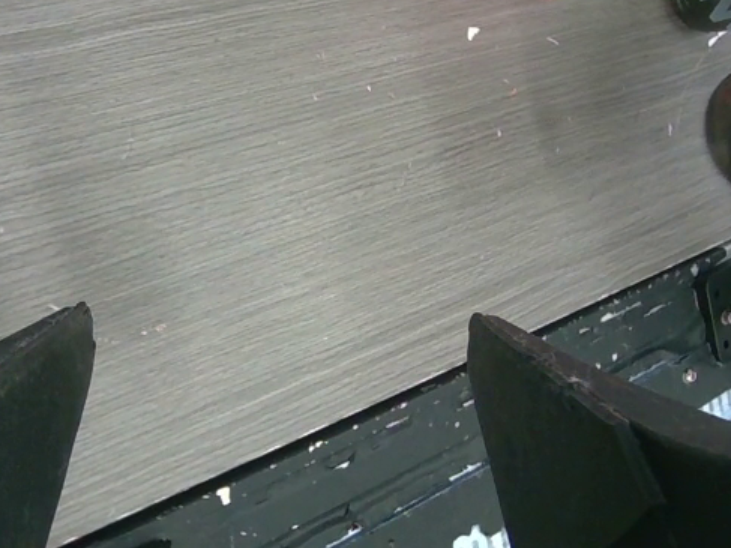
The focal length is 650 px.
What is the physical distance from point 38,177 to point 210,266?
0.09 meters

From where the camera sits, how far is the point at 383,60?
0.37 meters

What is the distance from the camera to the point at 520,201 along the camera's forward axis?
423 millimetres

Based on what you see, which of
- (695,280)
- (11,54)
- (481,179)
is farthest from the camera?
(695,280)

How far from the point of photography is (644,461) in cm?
8.1

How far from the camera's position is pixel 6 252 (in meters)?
0.27

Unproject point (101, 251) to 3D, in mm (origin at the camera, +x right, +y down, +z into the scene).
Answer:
(-125, -10, 294)

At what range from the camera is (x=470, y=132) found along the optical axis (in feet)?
1.31

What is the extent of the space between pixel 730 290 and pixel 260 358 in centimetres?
37.3

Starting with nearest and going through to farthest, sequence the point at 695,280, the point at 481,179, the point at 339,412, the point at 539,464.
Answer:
the point at 539,464
the point at 339,412
the point at 481,179
the point at 695,280

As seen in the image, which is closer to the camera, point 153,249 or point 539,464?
point 539,464

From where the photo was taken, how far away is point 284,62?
336 mm

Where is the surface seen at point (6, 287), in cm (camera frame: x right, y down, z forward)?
(-16.1, 0.6, 27.4)

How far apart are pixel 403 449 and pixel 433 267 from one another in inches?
4.23

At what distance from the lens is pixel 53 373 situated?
11.8cm

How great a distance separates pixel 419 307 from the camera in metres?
0.39

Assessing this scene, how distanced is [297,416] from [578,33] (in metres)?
0.31

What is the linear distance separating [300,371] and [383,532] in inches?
4.26

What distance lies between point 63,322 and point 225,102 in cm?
21.8

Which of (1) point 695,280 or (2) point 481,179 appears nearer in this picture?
(2) point 481,179

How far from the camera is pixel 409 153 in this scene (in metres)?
0.38

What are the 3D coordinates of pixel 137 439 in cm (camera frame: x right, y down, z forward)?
(-11.1, 8.1, 30.9)

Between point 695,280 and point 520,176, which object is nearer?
point 520,176
